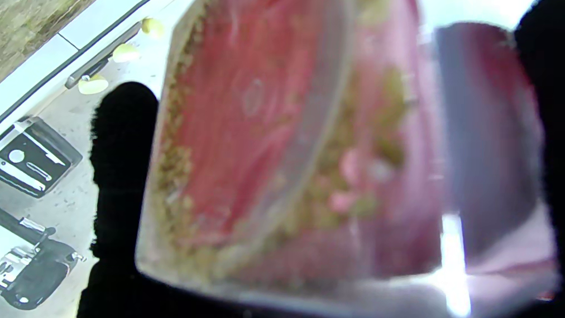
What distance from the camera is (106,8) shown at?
56.9 cm

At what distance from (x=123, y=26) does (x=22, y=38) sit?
9.54 inches

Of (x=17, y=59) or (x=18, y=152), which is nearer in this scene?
(x=17, y=59)

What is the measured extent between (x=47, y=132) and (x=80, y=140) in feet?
0.161

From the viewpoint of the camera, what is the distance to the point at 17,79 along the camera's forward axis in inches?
20.03

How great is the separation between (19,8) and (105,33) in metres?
0.278

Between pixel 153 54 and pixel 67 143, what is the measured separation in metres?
0.227

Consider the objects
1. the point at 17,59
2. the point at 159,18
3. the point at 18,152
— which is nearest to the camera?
the point at 17,59

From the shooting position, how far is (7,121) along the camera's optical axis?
0.506 metres

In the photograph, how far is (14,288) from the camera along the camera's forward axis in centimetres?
51.8

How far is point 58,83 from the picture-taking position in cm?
53.7

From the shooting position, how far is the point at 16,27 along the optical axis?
33.6 cm

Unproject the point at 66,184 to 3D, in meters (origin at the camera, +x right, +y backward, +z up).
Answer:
(-0.374, -0.542, -0.044)

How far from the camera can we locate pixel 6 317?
0.518 metres

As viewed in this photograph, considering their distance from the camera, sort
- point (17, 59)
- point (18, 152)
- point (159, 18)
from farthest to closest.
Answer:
point (159, 18) → point (18, 152) → point (17, 59)

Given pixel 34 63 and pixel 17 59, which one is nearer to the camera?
pixel 17 59

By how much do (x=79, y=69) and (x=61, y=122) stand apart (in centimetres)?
9.9

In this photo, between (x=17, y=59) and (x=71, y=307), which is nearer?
(x=17, y=59)

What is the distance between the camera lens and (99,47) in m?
0.566

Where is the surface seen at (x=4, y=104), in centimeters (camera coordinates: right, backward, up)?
(-45.4, -50.3, 8.9)

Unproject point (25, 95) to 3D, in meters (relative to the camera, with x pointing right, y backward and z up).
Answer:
(-0.431, -0.516, 0.107)

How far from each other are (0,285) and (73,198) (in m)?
0.168

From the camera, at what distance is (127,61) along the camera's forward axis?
58.6cm
